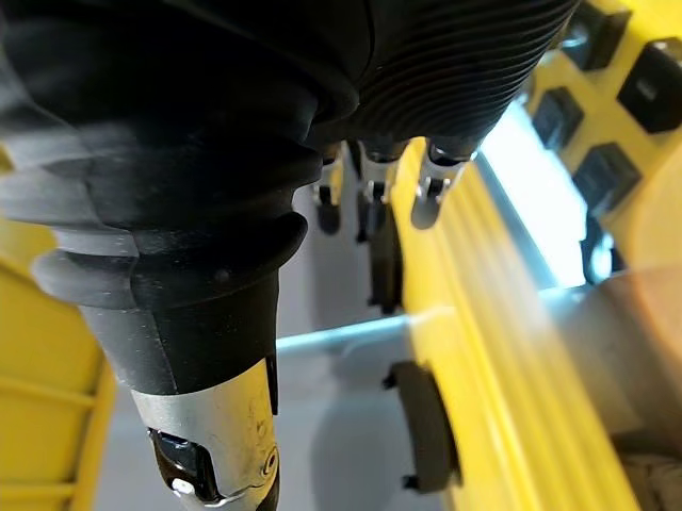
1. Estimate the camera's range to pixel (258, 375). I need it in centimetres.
9.6 centimetres.
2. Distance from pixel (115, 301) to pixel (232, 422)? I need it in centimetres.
5.4 centimetres or so.
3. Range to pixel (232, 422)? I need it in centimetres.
The camera is 9.7 centimetres from pixel (232, 422).
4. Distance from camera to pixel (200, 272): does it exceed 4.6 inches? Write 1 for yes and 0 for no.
0
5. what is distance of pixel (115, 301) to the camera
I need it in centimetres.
It's 6.2 centimetres away.
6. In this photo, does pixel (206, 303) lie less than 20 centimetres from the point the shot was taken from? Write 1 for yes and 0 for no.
1
